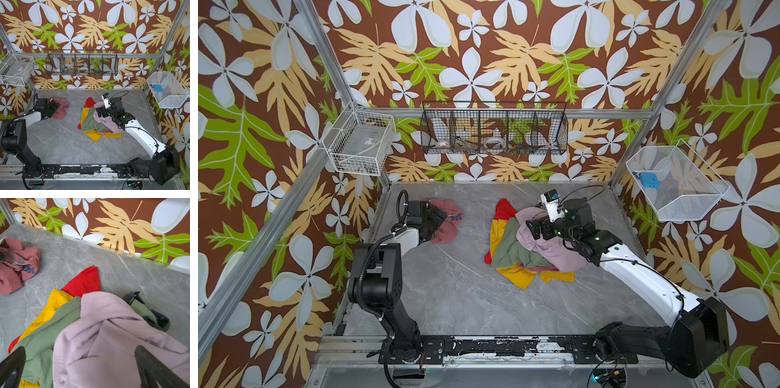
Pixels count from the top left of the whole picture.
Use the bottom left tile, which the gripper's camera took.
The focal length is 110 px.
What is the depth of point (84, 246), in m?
0.501
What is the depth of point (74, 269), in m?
0.437
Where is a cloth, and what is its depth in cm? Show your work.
Pixel: (11, 276)
Opposite edges: (1, 294), (18, 240)
Size in the image = √((18 − 1)² + (294 − 240)²) = 57 px
Physical size ≈ 20.0 cm
Distance = focal length × physical size ÷ size in the image = 110 × 20.0 ÷ 57 = 38.6 cm
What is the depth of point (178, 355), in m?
0.160
